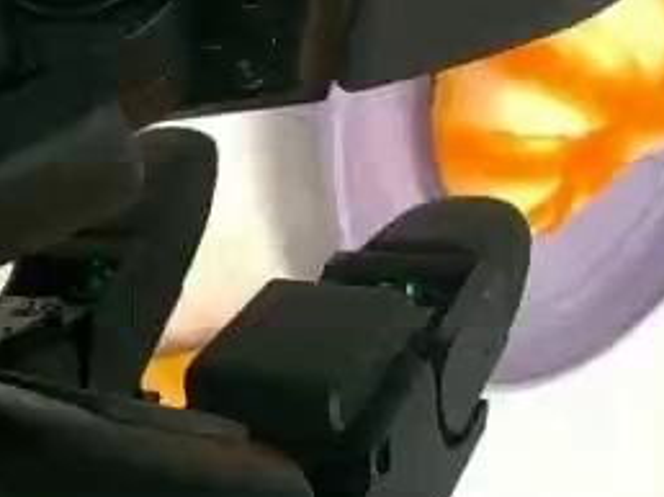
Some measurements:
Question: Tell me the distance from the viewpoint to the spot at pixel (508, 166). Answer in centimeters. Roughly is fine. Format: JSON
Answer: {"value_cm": 30}

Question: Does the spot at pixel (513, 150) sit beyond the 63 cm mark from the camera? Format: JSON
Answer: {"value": false}

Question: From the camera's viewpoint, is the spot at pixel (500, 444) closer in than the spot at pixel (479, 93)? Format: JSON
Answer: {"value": false}

